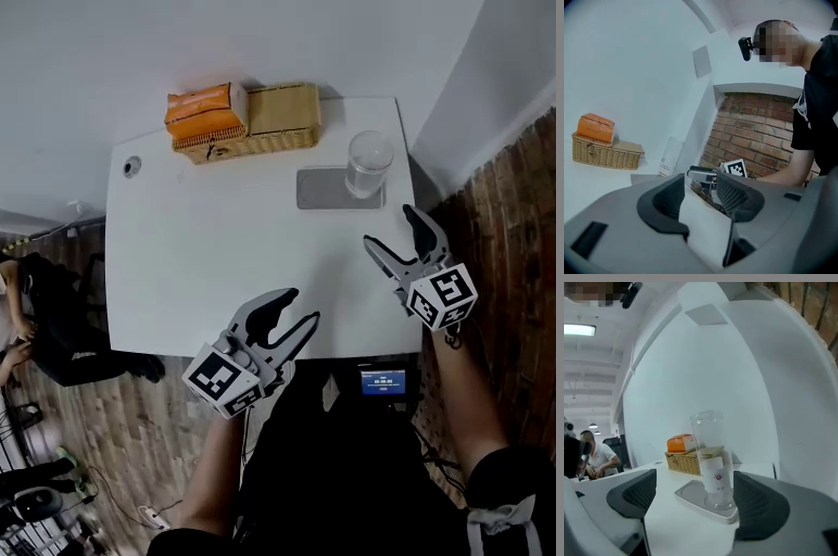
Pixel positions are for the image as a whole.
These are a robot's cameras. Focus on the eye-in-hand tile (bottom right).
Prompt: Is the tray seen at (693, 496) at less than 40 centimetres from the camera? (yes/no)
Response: yes

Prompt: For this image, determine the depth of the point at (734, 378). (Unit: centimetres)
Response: about 39.9 centimetres

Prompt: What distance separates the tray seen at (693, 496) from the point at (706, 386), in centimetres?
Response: about 48.4 centimetres

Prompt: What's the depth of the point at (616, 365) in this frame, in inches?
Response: about 79.2 inches

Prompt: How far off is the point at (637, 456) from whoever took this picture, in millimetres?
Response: about 1226 millimetres

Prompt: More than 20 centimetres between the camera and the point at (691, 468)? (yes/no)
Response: yes

